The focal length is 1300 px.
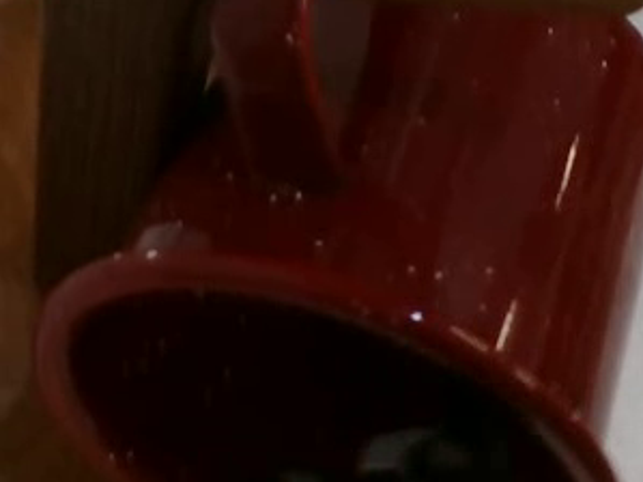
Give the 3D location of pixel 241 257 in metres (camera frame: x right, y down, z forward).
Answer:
(-0.011, 0.002, 0.186)

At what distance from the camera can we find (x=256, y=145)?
7.58 inches

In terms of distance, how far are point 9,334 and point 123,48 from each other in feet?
0.355

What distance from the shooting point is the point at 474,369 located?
0.183 metres

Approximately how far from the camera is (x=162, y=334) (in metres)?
0.251

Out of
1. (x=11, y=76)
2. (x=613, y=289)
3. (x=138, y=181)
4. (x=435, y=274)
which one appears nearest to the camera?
(x=435, y=274)

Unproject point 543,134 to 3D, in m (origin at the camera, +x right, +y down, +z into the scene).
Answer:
(0.035, -0.017, 0.204)

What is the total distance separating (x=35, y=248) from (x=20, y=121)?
4.7cm

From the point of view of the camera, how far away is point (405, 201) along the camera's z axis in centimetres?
19.1

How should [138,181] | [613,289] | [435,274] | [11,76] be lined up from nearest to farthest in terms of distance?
[435,274] < [613,289] < [138,181] < [11,76]

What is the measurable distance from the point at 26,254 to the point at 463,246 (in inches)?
5.78

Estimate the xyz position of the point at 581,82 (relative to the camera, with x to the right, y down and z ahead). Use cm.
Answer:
(4.3, -2.6, 21.2)

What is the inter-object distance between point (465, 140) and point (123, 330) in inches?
3.04

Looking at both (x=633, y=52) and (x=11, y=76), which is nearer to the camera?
(x=633, y=52)

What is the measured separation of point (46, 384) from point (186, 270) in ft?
0.185

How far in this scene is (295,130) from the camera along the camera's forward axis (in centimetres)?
18.8

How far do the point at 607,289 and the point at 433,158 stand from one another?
3.6 cm

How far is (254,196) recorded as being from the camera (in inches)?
7.62

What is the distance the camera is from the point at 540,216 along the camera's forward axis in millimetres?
197

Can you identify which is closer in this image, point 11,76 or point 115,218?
point 115,218

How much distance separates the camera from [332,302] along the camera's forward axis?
182mm

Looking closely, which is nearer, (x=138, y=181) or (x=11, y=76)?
(x=138, y=181)

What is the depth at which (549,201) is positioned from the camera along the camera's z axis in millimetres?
199
